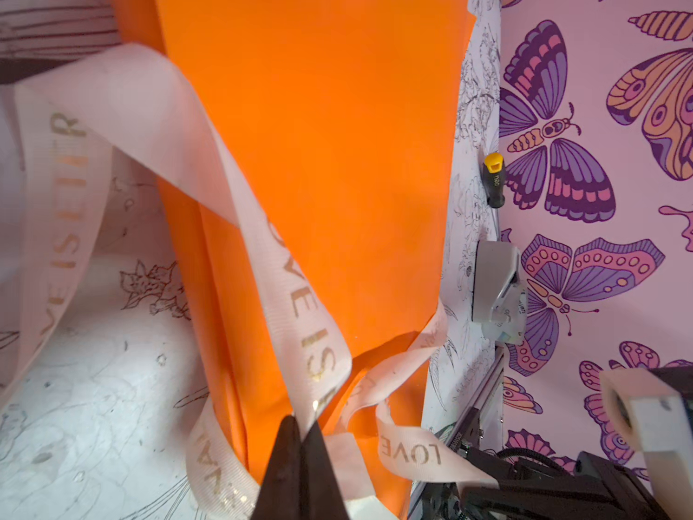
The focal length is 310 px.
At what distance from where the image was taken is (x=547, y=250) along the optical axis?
64.2 cm

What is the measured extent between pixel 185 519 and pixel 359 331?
12.1 cm

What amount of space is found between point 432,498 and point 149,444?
0.363 m

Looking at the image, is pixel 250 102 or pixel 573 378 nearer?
pixel 250 102

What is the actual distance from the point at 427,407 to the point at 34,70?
415 millimetres

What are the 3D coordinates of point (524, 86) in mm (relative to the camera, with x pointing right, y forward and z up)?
(313, 618, 293)

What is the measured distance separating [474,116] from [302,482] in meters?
0.512

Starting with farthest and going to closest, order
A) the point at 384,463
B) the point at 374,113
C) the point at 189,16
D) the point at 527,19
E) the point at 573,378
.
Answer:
1. the point at 573,378
2. the point at 527,19
3. the point at 384,463
4. the point at 374,113
5. the point at 189,16

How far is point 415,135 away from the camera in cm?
20.3

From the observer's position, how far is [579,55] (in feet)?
1.877

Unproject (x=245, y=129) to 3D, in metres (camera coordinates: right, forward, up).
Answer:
(-0.036, 0.105, 0.043)

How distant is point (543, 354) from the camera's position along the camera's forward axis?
0.675 meters

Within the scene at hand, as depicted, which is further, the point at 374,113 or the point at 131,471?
the point at 374,113

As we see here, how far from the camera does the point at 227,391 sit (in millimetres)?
112

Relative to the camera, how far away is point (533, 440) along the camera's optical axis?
713 mm

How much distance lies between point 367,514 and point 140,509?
0.112 meters

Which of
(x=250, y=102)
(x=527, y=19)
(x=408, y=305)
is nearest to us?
(x=250, y=102)

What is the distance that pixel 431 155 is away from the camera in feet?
0.718

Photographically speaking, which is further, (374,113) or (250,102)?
(374,113)

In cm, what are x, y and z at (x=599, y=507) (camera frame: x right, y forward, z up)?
(14.1, 20.4, -13.1)

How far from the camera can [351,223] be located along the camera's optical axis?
0.536ft

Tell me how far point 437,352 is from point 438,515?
7.04 inches

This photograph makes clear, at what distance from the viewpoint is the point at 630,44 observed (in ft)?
1.776
